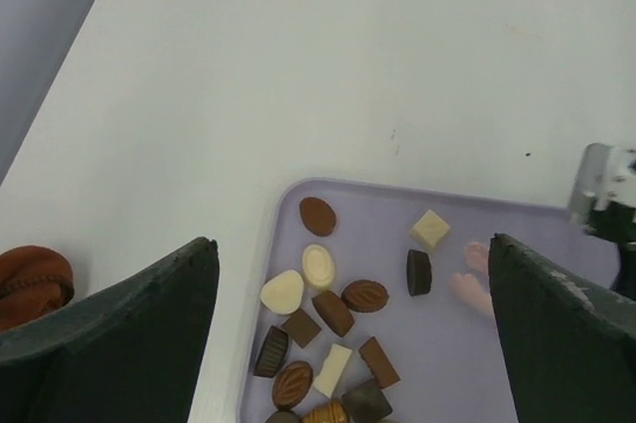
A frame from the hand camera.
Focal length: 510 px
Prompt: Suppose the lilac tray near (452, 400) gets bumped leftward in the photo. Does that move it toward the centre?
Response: yes

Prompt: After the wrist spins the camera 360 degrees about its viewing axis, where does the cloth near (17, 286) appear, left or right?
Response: left

